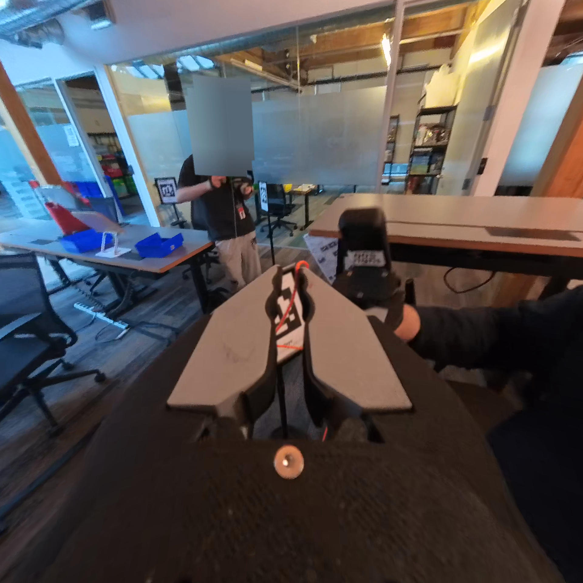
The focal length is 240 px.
The person at (227, 217) — depth?
1) 1.28 m
2) 1.95 m
3) 0.84 m
Answer:
2) 1.95 m
The long table at (457, 217) — depth?
1) 1.09 m
2) 1.99 m
3) 3.61 m
4) 6.57 m
Answer:
1) 1.09 m
The point at (161, 21) — depth?
1) 2.83 m
2) 1.97 m
Answer:
1) 2.83 m
The point at (502, 123) — depth?
1) 7.54 m
2) 4.11 m
3) 2.24 m
4) 13.85 m
Answer:
3) 2.24 m
The point at (93, 101) — depth?
1) 4.08 m
2) 6.53 m
Answer:
1) 4.08 m
The point at (362, 501) — depth?
1) 0.04 m
2) 0.03 m
Answer:
1) 0.04 m
